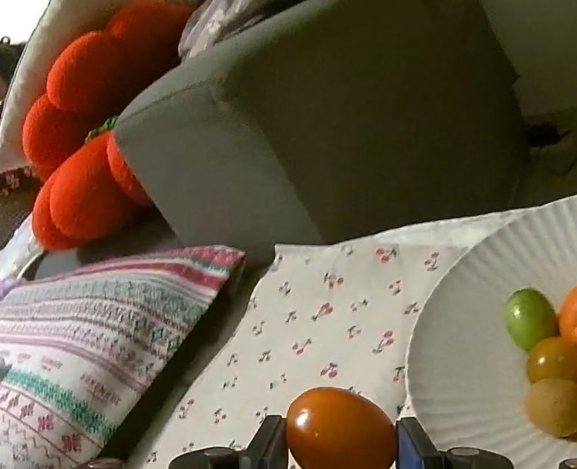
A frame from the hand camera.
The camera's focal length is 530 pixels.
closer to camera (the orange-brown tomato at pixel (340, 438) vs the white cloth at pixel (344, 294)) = the orange-brown tomato
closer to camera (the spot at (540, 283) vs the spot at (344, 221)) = the spot at (540, 283)
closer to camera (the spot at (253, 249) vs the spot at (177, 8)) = the spot at (253, 249)
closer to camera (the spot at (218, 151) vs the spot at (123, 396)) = the spot at (123, 396)
